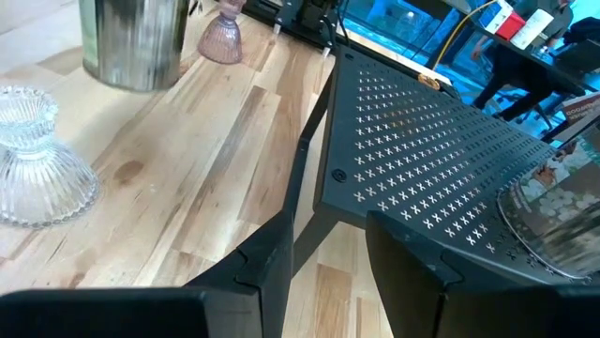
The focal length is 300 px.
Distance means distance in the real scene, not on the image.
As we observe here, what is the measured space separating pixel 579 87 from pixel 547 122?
1070 millimetres

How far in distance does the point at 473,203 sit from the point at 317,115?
8.32 inches

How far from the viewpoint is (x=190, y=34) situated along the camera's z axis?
47.5cm

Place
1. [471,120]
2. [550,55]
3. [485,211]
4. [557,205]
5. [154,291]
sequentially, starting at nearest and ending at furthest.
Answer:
[154,291] → [557,205] → [485,211] → [471,120] → [550,55]

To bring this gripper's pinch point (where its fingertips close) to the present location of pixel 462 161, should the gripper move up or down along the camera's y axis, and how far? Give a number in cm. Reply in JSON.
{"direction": "up", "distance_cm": 2.5}

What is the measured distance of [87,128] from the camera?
0.296m

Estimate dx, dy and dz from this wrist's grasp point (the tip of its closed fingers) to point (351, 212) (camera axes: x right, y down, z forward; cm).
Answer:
(1.5, 0.5, 6.0)

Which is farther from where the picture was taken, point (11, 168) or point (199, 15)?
point (199, 15)

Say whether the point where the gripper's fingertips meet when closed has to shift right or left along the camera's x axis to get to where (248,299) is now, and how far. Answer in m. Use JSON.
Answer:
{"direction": "left", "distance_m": 0.020}

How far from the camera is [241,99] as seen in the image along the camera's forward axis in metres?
0.419

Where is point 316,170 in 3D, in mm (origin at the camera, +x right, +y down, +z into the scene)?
(13, 1, 383)

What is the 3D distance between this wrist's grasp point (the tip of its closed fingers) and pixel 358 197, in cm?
7.2

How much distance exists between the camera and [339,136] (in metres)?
0.211

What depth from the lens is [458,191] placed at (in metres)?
0.225

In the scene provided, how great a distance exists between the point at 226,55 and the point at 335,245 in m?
0.321

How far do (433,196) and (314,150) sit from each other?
0.706 ft

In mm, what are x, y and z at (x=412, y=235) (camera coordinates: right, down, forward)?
(29, 18, 83)

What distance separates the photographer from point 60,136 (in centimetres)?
27.9

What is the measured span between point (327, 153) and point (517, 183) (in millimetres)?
150

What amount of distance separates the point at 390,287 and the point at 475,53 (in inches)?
147.86

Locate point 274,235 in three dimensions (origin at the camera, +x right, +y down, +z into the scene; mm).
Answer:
(-9, 18, 82)

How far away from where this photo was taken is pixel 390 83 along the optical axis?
1.000 feet

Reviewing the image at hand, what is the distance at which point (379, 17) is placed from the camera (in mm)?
3418

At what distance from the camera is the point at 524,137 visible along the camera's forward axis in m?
0.355

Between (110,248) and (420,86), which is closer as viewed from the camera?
(110,248)

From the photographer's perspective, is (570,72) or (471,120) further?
(570,72)

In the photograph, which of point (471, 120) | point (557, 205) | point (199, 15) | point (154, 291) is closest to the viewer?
point (154, 291)
